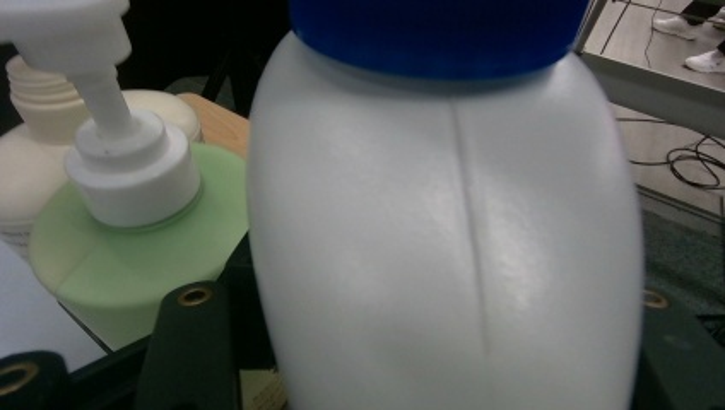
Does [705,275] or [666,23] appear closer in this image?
[705,275]

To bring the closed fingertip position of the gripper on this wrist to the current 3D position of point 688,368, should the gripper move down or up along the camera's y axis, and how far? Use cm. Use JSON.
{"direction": "down", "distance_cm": 2.0}

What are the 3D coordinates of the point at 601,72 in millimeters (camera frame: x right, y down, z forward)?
(879, -486, 1356)

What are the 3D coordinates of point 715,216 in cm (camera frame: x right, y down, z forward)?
(128.5, 4.2, 134.1)

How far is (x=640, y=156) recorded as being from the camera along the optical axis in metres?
1.55

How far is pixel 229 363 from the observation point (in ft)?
0.20

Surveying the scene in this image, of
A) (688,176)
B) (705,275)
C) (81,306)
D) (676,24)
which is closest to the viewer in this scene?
(81,306)

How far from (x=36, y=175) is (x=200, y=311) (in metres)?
0.13

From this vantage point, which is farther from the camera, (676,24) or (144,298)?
(676,24)

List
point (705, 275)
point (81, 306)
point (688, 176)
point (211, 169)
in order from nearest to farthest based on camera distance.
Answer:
1. point (81, 306)
2. point (211, 169)
3. point (705, 275)
4. point (688, 176)

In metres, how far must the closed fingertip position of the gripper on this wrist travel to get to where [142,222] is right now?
0.08

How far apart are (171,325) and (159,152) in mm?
63

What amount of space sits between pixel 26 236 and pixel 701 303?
151.1cm

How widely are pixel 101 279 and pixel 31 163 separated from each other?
0.08 m

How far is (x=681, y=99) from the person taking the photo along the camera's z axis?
1303 mm

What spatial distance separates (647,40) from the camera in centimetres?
150.0

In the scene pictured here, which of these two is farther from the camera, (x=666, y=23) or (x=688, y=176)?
(x=666, y=23)

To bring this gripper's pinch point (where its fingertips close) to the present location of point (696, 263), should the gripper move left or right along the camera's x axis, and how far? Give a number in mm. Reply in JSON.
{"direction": "right", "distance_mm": 1069}

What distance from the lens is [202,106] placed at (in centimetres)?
42.7

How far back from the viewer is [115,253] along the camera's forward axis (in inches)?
4.61

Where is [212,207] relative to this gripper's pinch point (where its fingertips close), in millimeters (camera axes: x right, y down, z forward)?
(-62, -5, 20)

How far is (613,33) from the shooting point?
4.948ft

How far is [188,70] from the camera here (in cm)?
153.9

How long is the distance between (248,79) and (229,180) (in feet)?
4.72

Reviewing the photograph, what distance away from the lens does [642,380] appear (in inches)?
2.41

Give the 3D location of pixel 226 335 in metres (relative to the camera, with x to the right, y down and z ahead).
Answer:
(-0.025, 0.024, 0.068)

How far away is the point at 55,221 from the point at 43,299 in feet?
0.80
